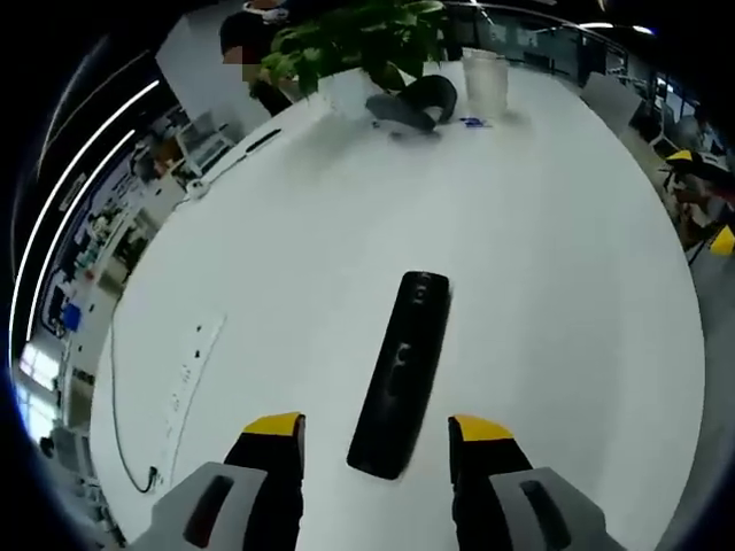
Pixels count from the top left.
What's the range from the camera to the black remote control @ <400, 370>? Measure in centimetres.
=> About 15.8 centimetres.
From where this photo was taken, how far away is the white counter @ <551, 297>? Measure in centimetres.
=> About 16.5 centimetres.
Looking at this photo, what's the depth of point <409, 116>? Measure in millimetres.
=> About 276 millimetres.
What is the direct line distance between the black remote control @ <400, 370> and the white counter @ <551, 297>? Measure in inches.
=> About 5.4 inches.
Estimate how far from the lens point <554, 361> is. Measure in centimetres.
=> About 14.3 centimetres.
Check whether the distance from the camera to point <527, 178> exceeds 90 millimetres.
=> Yes.
